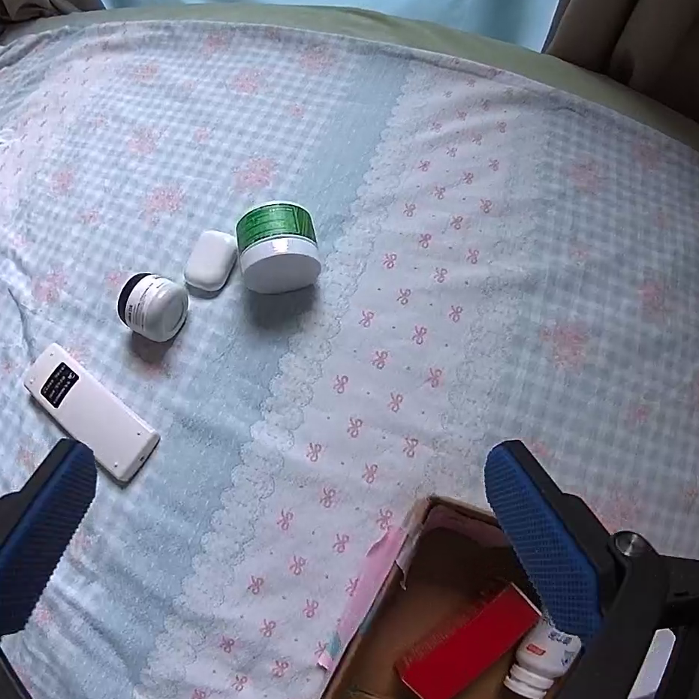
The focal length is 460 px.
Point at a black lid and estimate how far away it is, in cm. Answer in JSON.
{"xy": [128, 299], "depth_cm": 38.7}
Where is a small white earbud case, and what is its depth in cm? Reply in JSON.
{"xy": [210, 260], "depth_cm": 43.0}
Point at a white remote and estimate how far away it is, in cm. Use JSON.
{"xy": [90, 413], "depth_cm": 39.2}
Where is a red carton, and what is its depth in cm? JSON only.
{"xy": [471, 646], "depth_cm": 23.5}
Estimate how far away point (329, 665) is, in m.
0.279
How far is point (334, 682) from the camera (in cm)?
20.0
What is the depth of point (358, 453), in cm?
34.8
